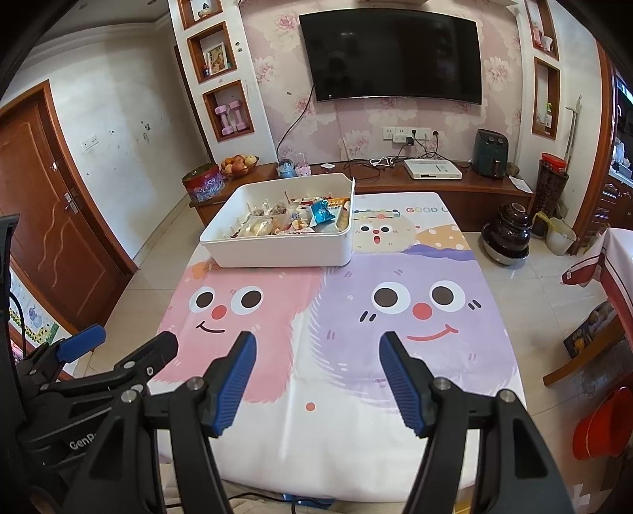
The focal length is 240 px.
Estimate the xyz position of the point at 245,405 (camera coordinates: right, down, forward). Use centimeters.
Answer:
(-10.3, 19.2, 30.1)

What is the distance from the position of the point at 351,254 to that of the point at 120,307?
6.584 ft

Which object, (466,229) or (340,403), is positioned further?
(466,229)

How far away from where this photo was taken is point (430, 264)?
42.1cm

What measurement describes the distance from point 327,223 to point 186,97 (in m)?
3.26

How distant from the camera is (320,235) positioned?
0.40m

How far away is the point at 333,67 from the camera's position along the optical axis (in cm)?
102.8

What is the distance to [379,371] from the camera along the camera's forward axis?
1.008ft

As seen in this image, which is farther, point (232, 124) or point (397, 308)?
point (232, 124)

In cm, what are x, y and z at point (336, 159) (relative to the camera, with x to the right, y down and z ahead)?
(13.2, -78.0, 154.9)

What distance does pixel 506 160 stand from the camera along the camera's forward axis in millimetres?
1051

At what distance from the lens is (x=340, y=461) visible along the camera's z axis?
0.23 meters

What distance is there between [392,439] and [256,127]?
5.395ft

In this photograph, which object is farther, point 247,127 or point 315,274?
point 247,127

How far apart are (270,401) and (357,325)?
0.17 meters

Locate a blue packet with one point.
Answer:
[323, 211]

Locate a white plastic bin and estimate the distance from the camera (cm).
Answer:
[276, 248], 43.7 cm

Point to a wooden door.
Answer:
(52, 221)

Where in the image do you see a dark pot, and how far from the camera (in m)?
[508, 233], 1.037 m

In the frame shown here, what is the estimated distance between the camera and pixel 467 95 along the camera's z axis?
3.223 ft

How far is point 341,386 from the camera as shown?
0.30 meters
